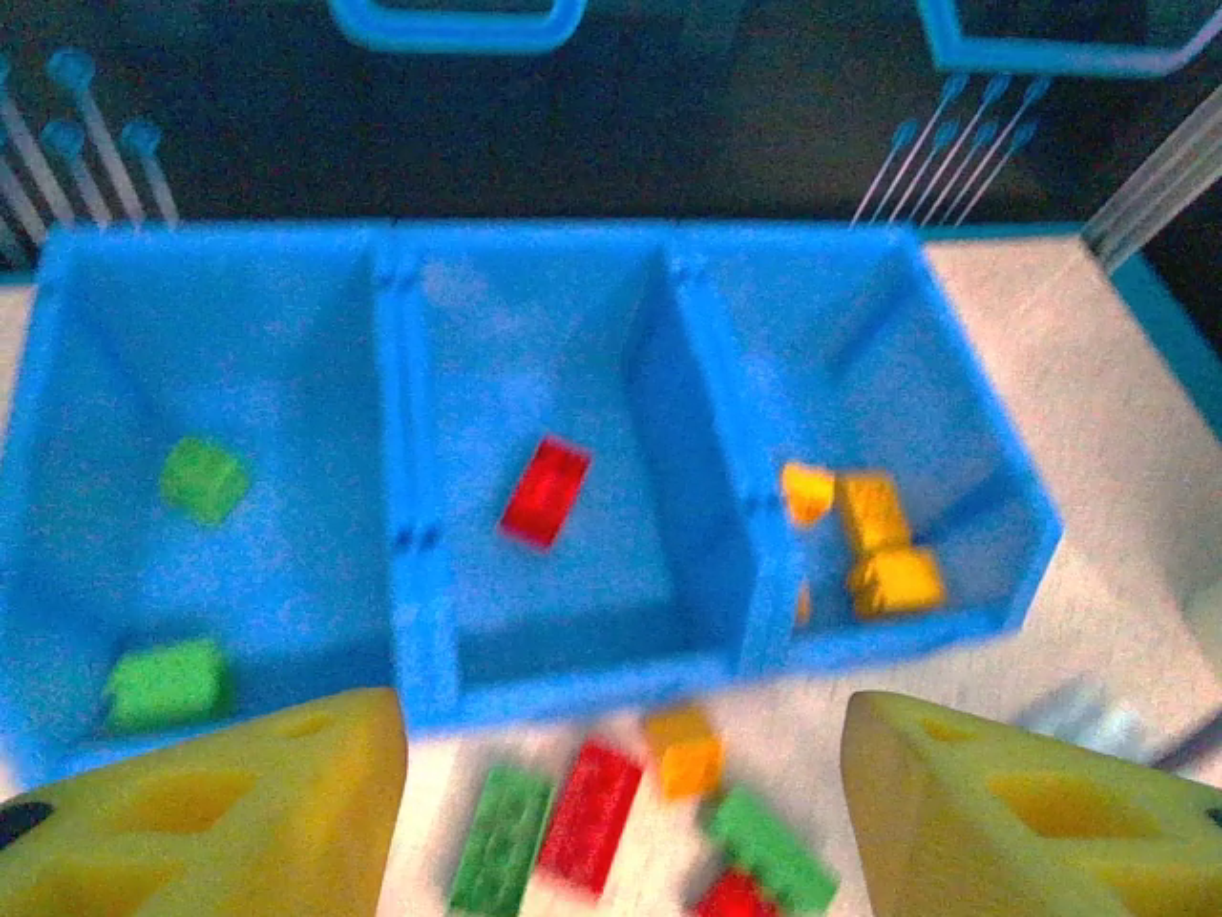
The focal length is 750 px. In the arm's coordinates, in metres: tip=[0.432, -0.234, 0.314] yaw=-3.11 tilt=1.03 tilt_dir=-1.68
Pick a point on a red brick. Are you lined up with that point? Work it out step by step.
Red brick: at (545, 488)
Where the gripper would land if lowered vertically: (481, 853)
Gap right in the picture ≈ 0.018 m
Gap up in the picture ≈ 0.182 m
Picture right, in the arm's axes = (cos(yaw), sin(yaw)) = (cos(-3.11), sin(-3.11)) = (-1.000, -0.032)
Picture up, in the arm's axes = (-sin(yaw), cos(yaw)) = (0.032, -1.000)
Move = gap right · picture right + gap up · picture up = 0.018 · (-1.000, -0.032) + 0.182 · (0.032, -1.000) = (-0.012, -0.183) m
New position = tip + move = (0.432, -0.234) + (-0.012, -0.183) = (0.420, -0.417) m
Distance to move = √((-0.012)² + (-0.183)²) = 0.183 m
Lined up (within 0.02 m)? 0.183 ≥ 0.02, so no
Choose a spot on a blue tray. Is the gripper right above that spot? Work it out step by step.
Blue tray: at (535, 239)
Where the gripper would land if lowered vertically: (481, 853)
Gap right in the picture ≈ -0.005 m (measured parallel to the ground, though from here the point appears right of the landing spot)
Gap up in the picture ≈ 0.280 m
Picture right, in the arm's axes = (cos(yaw), sin(yaw)) = (cos(-3.11), sin(-3.11)) = (-1.000, -0.032)
Picture up, in the arm's axes = (-sin(yaw), cos(yaw)) = (0.032, -1.000)
Move = gap right · picture right + gap up · picture up = -0.005 · (-1.000, -0.032) + 0.280 · (0.032, -1.000) = (0.014, -0.280) m
New position = tip + move = (0.432, -0.234) + (0.014, -0.280) = (0.446, -0.514) m
Distance to move = √(0.014² + (-0.280)²) = 0.280 m
Lined up (within 0.02 m)? 0.280 ≥ 0.02, so no
